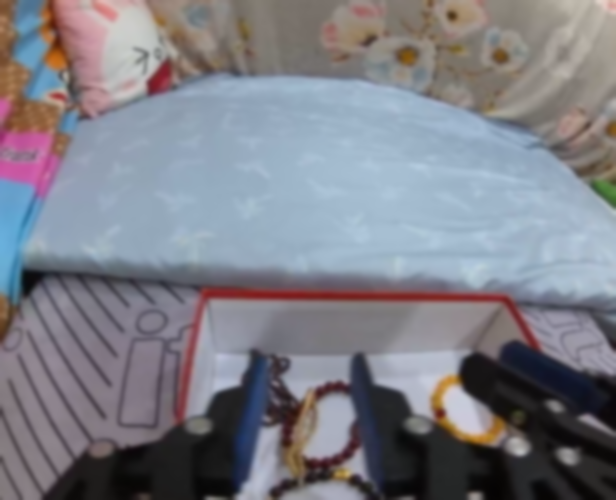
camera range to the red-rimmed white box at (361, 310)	21.5 centimeters
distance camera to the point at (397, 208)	37.1 centimeters
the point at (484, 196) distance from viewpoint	45.5 centimeters
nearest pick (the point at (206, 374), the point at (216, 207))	the point at (206, 374)
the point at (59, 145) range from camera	39.6 centimeters
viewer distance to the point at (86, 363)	19.9 centimeters
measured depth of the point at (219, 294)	19.9 centimeters
